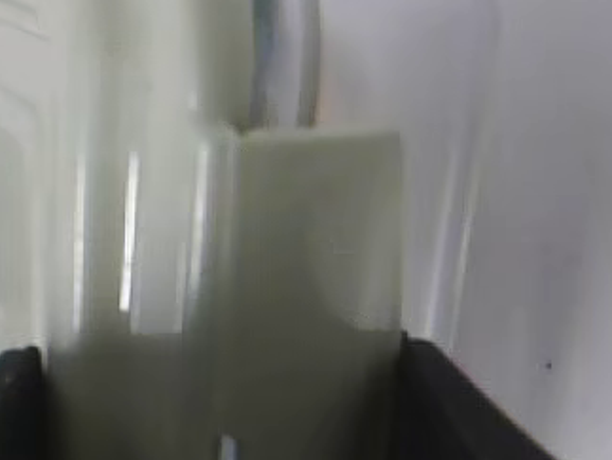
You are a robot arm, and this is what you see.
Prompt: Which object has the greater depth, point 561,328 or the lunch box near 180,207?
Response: Point 561,328

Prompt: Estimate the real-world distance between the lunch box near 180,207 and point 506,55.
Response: 9.8 cm

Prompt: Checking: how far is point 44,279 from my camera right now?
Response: 11.2 cm

